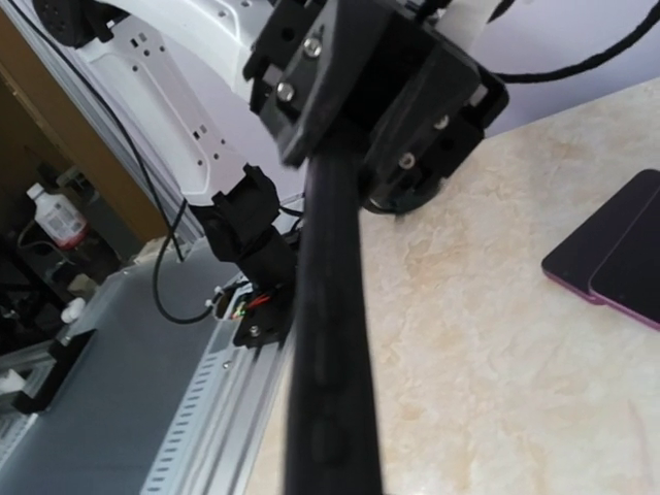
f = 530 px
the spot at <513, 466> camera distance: 308 mm.
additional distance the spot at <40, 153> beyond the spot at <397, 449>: 5358 mm.
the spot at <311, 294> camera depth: 84 mm.
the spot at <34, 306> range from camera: 3292 mm.
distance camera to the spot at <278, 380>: 497 mm.
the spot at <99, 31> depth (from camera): 411 mm.
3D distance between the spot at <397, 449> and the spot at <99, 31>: 415 mm.
